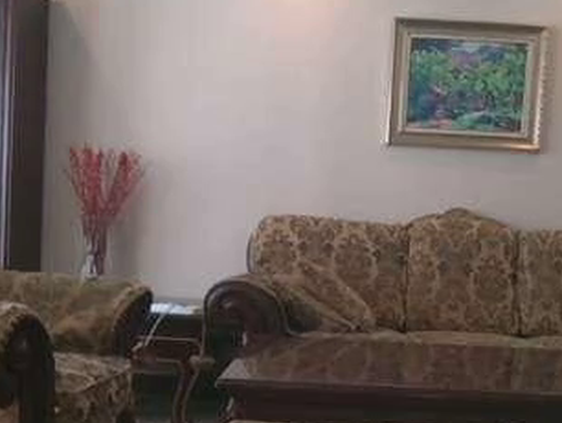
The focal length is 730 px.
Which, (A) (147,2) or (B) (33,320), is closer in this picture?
(B) (33,320)

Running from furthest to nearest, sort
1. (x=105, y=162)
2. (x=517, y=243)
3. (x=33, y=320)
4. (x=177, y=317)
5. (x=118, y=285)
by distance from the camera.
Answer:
(x=105, y=162)
(x=517, y=243)
(x=177, y=317)
(x=118, y=285)
(x=33, y=320)

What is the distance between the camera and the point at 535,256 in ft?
11.01

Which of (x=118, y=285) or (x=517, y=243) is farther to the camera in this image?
(x=517, y=243)

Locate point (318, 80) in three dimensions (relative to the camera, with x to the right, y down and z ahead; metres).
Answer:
(0.197, -0.659, 3.760)

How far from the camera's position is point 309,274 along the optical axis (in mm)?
2973

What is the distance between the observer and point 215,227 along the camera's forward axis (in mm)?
3746

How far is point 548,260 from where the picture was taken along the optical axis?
333.4cm

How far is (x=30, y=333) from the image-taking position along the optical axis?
1.50 m

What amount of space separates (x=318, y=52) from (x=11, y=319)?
8.744 feet

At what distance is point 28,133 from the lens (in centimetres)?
360.2

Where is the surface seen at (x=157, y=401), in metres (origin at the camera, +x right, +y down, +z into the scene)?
(-0.596, 0.922, 3.444)

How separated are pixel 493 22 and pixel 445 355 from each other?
2.19 meters

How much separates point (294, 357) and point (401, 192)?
192.0cm

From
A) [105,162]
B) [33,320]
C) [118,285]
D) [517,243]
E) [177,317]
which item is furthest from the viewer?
[105,162]

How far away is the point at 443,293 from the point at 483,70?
1178 mm

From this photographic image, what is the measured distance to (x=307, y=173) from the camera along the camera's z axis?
3.74 meters

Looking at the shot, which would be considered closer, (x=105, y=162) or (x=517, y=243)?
(x=517, y=243)

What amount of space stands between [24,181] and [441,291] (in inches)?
81.27

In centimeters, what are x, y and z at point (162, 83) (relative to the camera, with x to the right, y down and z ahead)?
(-60.0, -64.2, 380.1)

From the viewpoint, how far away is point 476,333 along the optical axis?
3253 millimetres

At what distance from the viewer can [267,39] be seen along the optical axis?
3785mm

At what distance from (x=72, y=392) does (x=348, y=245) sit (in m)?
1.89
